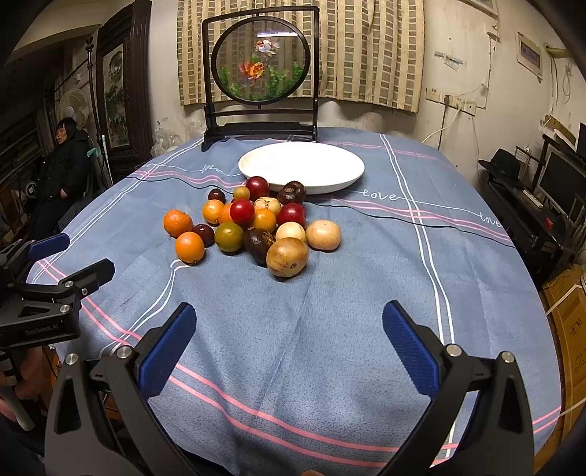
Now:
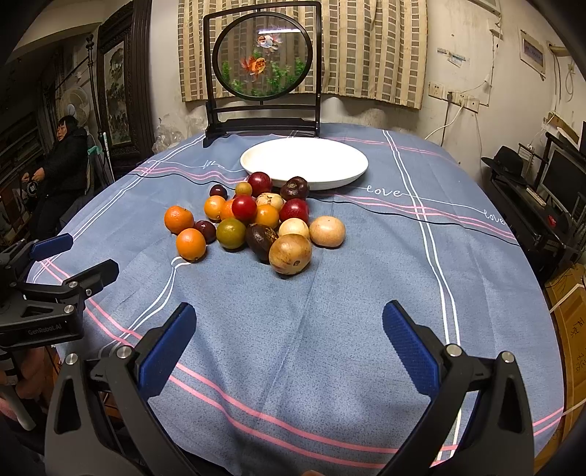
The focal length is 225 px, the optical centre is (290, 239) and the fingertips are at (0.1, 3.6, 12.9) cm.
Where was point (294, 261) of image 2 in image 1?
[291, 264]
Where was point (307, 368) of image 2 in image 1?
[303, 369]
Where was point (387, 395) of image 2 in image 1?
[382, 395]
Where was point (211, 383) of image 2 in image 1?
[210, 382]
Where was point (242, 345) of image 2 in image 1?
[240, 346]
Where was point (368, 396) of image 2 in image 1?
[364, 396]
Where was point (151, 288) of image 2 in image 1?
[151, 290]
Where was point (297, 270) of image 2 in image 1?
[293, 273]
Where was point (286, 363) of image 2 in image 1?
[283, 363]
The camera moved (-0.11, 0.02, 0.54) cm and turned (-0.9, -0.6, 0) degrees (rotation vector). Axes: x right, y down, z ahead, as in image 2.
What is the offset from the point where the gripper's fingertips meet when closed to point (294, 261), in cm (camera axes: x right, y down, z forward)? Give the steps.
In image 1: (291, 264)
Lens distortion: small
Corrected for the turn = (291, 264) rotated by (0.9, 0.6, 0) degrees = (293, 260)
Shift in x = 293 - 294 = -1 px, too small to triangulate
Depth ≈ 22.7 cm
Right of the camera = (x - centre x) · depth / focal length = (294 - 290) · 22.7 / 225 = 0.4 cm
Down from the camera = (y - centre y) · depth / focal length = (261 - 239) · 22.7 / 225 = 2.2 cm
Offset = (right, down, depth) - fingertips = (0.4, 2.2, 22.7) - (0.1, 3.6, 12.9) = (0.3, -1.4, 9.8) cm
Would the fingertips close on that exact spot? no
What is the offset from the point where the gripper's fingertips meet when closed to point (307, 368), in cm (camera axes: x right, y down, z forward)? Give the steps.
In image 1: (303, 369)
Lens distortion: too large to triangulate
Depth ≈ 15.5 cm
Right of the camera ≈ 1.3 cm
Down from the camera ≈ 10.2 cm
Offset = (right, down, depth) - fingertips = (1.3, 10.2, 15.5) - (0.1, 3.6, 12.9) = (1.2, 6.6, 2.6) cm
Would the fingertips close on that exact spot? no
